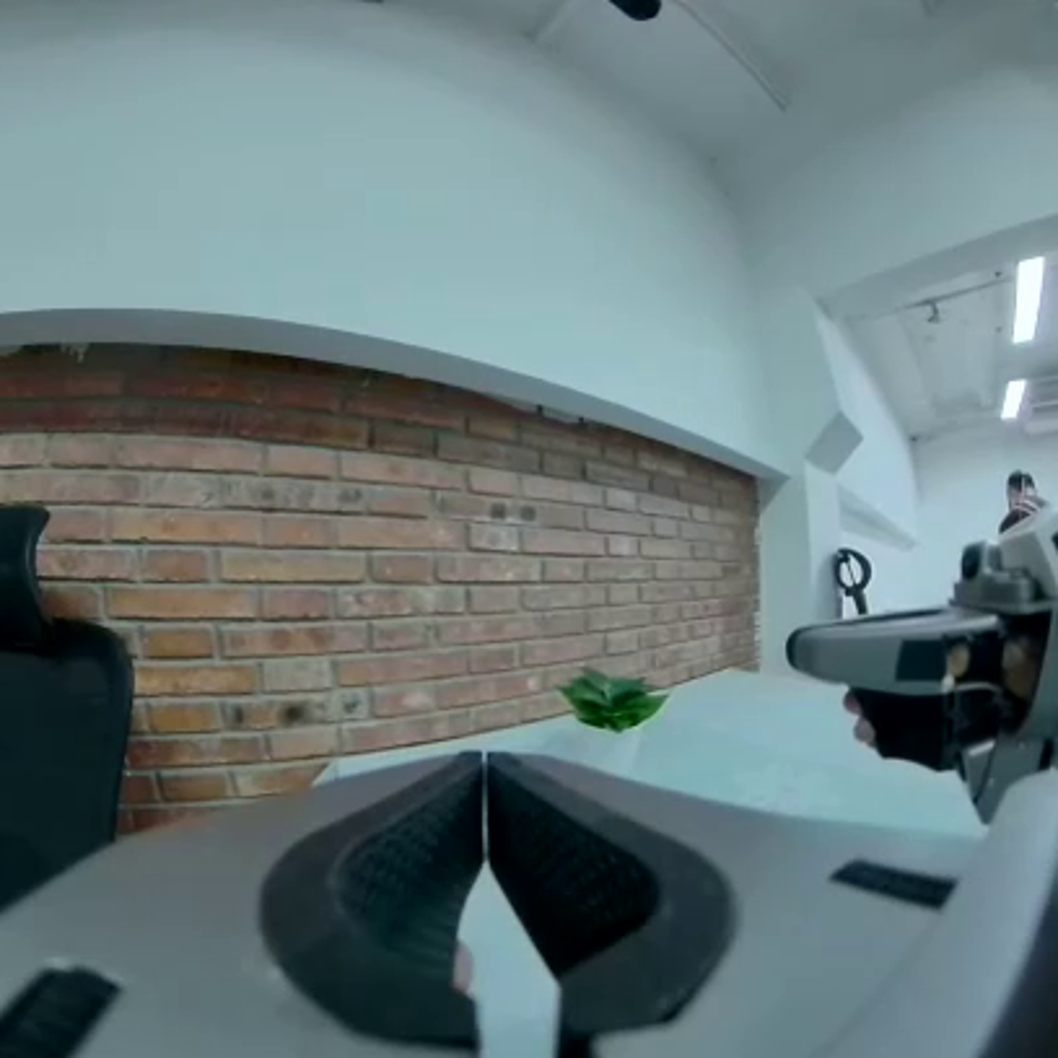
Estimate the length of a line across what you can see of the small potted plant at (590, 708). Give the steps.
Real size ≈ 13.0 cm
Opposite edges: (561, 693), (639, 735)
Size in the image = √((639 - 561)² + (735 - 693)²) = 89 px
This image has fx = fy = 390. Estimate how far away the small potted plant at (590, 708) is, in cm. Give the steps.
Distance = focal length · real size / size in the image = 390 · 13.0 / 89 = 57.0 cm
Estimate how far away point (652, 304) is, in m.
0.86
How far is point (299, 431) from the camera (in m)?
0.59
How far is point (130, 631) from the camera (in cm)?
45.7
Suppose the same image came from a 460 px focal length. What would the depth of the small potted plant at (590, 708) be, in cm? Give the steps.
Distance = focal length · real size / size in the image = 460 · 13.0 / 89 = 67.2 cm
